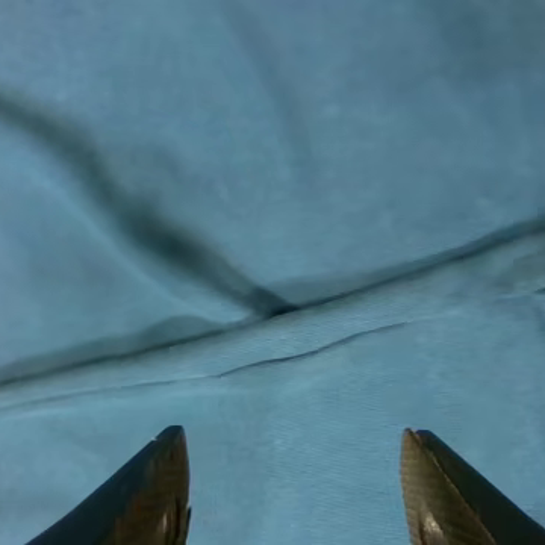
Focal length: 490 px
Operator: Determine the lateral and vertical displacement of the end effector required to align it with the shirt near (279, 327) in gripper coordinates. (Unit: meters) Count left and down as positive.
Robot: (+0.011, +0.031)
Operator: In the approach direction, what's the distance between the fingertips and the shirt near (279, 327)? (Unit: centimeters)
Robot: 9.8
